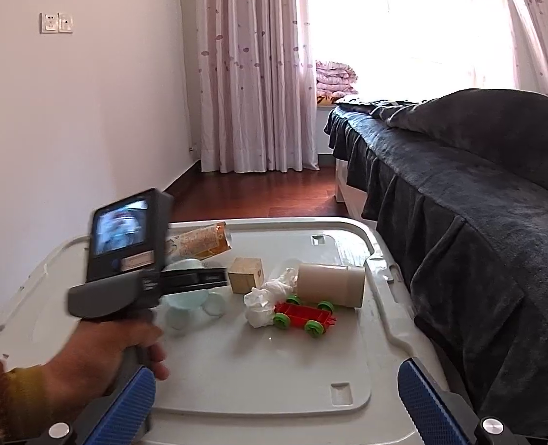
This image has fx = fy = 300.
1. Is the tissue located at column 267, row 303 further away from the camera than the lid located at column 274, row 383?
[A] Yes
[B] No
A
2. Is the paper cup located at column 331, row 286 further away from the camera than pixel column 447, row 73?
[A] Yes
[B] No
B
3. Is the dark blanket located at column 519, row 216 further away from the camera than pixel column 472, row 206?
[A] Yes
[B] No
B
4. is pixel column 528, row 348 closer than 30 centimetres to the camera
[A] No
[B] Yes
B
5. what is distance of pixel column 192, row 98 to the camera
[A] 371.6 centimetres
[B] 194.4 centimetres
B
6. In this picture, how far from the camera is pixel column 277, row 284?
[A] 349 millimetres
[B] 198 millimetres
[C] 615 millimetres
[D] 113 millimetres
A
